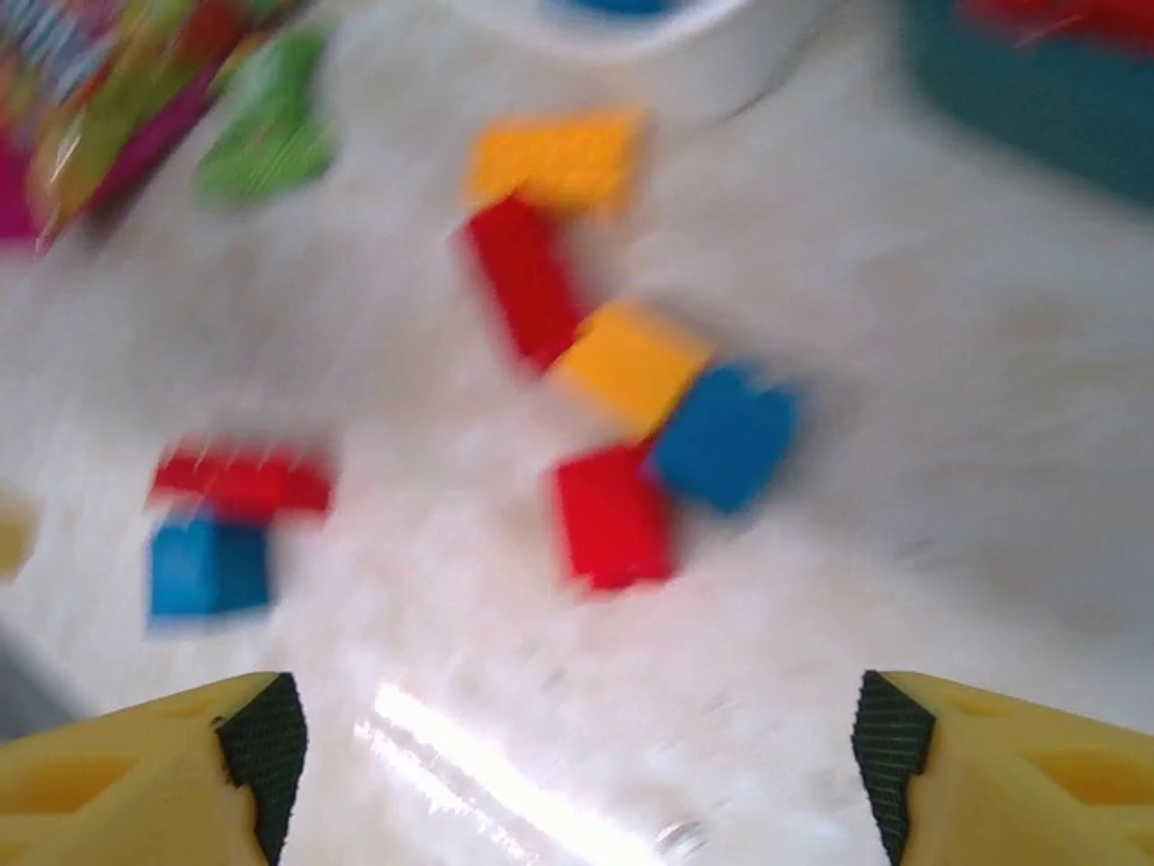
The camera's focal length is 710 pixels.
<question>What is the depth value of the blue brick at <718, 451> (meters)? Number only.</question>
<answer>0.210</answer>
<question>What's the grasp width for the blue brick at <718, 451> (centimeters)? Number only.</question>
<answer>3.5</answer>
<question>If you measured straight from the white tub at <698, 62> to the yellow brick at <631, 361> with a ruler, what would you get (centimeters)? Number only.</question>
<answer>9.8</answer>
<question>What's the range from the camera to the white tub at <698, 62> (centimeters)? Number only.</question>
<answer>22.4</answer>
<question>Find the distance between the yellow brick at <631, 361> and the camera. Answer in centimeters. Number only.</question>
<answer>22.5</answer>
